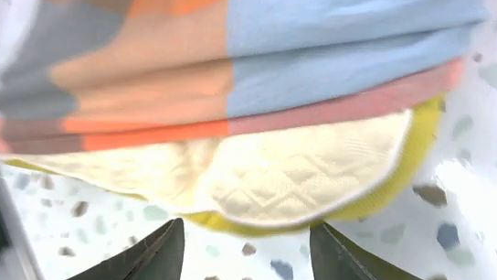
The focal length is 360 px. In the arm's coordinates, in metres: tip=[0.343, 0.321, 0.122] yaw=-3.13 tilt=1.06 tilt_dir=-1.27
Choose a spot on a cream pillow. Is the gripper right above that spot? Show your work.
Cream pillow: pixel (288, 179)
Going straight down, the gripper lands at: (250, 228)
Gap right in the picture: about 0.019 m
Gap up in the picture: about 0.019 m
Picture right, in the arm's axes = (cos(yaw), sin(yaw)) = (cos(-3.13), sin(-3.13)) = (-1.000, -0.012)
Picture up, in the arm's axes = (-sin(yaw), cos(yaw)) = (0.012, -1.000)
Move = gap right * picture right + gap up * picture up = 0.019 * (-1.000, -0.012) + 0.019 * (0.012, -1.000) = (-0.019, -0.019) m
New position = tip + move = (0.343, 0.321) + (-0.019, -0.019) = (0.324, 0.302) m
Distance to move = sqrt((-0.019)^2 + (-0.019)^2) = 0.027 m
Lined up (within 0.02 m)? 0.027 >= 0.02, so no
